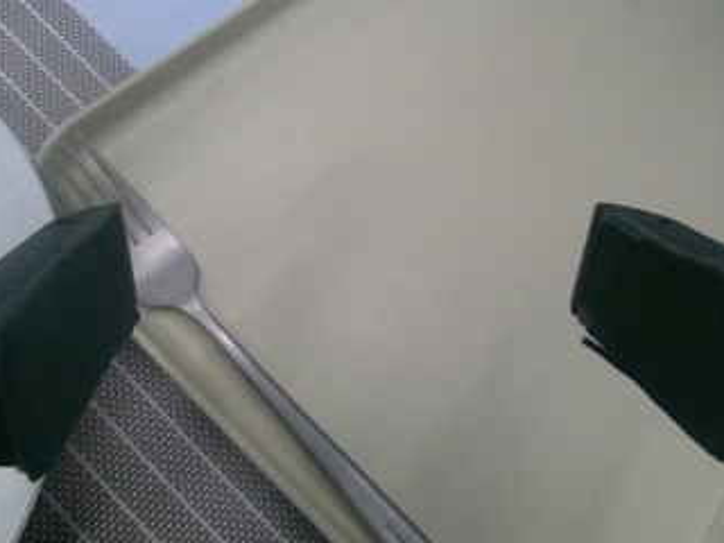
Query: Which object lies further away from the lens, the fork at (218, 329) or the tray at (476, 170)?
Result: the tray
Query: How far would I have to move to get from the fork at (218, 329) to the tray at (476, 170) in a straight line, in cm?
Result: 11.8 cm
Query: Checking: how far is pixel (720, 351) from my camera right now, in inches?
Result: 2.8 in
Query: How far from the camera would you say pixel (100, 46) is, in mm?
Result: 181 mm
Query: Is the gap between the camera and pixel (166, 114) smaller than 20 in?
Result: yes
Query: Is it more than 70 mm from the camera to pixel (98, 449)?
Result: yes
